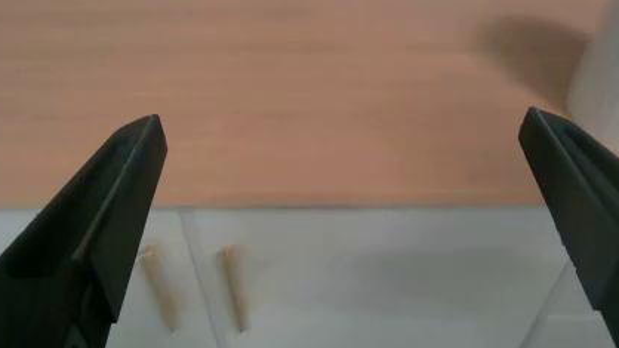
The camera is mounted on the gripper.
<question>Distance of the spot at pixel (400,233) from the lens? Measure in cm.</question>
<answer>47.8 centimeters.</answer>
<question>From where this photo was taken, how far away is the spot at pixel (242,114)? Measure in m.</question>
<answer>It's about 0.511 meters away.</answer>
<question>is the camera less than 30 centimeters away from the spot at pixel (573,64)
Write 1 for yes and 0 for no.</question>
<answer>0</answer>
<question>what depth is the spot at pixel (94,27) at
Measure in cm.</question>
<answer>About 66.6 centimeters from the camera.</answer>
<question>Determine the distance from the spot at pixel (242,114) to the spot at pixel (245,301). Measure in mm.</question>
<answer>It comes to 227 millimeters.</answer>
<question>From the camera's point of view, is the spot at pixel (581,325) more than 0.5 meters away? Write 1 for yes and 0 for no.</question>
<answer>1</answer>
